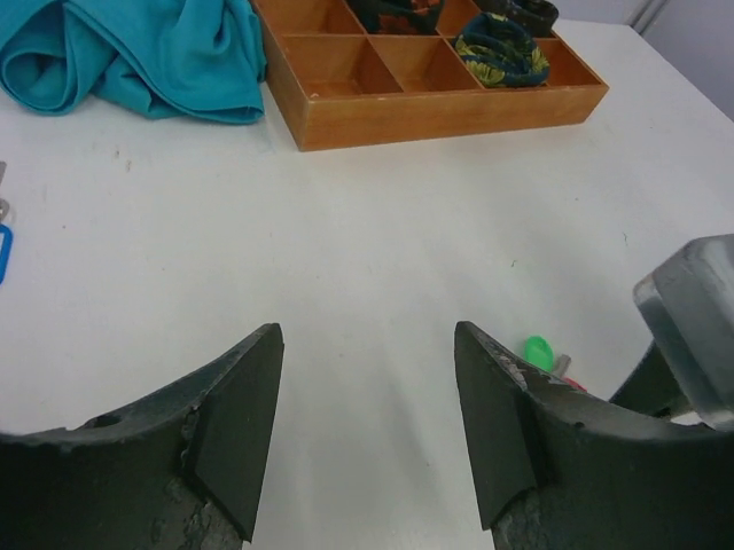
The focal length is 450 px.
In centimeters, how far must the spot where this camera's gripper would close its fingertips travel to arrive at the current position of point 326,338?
13.3

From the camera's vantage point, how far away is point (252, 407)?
0.352 feet

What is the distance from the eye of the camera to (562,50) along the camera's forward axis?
0.51 metres

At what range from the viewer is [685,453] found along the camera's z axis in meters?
0.04

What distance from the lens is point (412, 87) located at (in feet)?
1.49

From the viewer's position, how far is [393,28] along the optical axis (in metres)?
0.42

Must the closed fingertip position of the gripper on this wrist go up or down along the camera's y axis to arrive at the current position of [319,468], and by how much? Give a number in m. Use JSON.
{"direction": "down", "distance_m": 0.083}

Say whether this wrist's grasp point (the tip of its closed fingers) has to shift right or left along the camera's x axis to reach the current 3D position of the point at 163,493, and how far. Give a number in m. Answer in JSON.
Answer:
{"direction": "left", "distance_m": 0.028}

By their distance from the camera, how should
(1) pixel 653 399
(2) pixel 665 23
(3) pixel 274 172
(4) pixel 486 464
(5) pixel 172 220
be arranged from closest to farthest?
(4) pixel 486 464
(1) pixel 653 399
(5) pixel 172 220
(3) pixel 274 172
(2) pixel 665 23

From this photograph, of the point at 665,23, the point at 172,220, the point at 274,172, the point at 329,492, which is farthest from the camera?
the point at 665,23

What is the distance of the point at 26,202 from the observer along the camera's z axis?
275 millimetres

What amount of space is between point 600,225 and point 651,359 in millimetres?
283

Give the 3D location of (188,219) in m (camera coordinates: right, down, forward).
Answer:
(-0.125, -0.037, 0.300)

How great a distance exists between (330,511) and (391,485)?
3.5cm

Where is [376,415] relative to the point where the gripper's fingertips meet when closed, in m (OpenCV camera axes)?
(0.004, 0.063, 0.110)

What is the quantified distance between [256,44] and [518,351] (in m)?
0.33

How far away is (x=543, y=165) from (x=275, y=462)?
0.37 m

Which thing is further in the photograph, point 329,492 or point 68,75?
point 68,75

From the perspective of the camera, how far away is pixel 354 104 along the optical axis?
13.61 inches

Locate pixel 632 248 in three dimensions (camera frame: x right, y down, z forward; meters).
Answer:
(0.238, -0.024, 0.408)

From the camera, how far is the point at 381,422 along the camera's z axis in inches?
10.13

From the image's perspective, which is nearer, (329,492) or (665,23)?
(329,492)

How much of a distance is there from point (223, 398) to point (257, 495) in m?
0.04

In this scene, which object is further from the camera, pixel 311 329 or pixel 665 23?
pixel 665 23

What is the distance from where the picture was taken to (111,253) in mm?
271

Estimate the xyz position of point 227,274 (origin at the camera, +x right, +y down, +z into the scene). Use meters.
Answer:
(-0.093, 0.000, 0.284)

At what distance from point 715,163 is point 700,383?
23.02 inches
